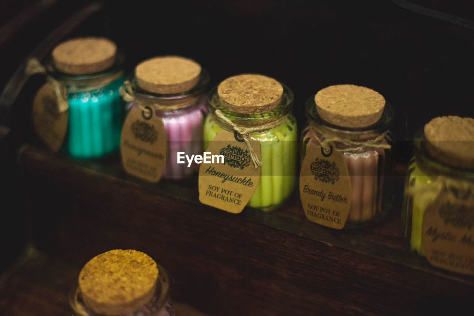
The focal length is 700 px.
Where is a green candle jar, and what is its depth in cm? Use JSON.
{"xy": [269, 138], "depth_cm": 45.2}
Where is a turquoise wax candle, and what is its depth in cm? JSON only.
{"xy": [90, 94], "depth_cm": 51.6}
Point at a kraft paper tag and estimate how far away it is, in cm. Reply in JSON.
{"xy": [325, 187], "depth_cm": 44.2}
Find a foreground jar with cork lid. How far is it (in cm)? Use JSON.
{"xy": [346, 157], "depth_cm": 43.6}
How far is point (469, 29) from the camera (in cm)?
43.6
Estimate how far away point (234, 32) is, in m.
0.51
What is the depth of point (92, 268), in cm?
41.6
